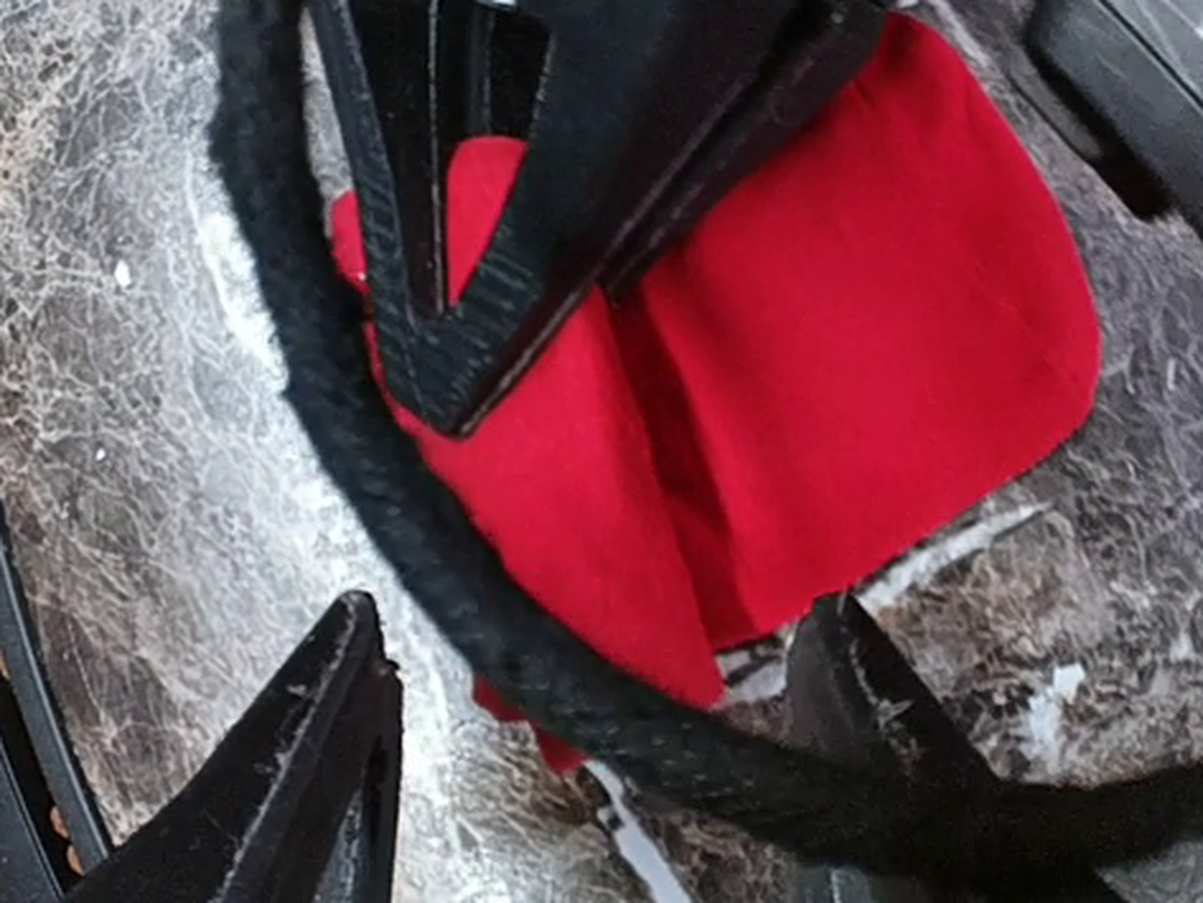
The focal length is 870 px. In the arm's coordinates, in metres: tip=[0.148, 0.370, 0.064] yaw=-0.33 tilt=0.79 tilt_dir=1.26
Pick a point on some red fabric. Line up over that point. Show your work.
Red fabric: pixel (868, 344)
Where the gripper would land: (601, 614)
Gap right in the picture ≈ 0.042 m
Gap up in the picture ≈ 0.038 m
Picture right, in the arm's axes = (cos(yaw), sin(yaw)) = (cos(-0.33), sin(-0.33)) = (0.946, -0.324)
Picture up, in the arm's axes = (-sin(yaw), cos(yaw)) = (0.324, 0.946)
Move = gap right × picture right + gap up × picture up = 0.042 × (0.946, -0.324) + 0.038 × (0.324, 0.946) = (0.052, 0.022) m
New position = tip + move = (0.148, 0.370) + (0.052, 0.022) = (0.200, 0.392) m
Distance to move = √(0.052² + 0.022²) = 0.056 m
Already lined up (within 0.02 m)? 0.056 ≥ 0.02, so no
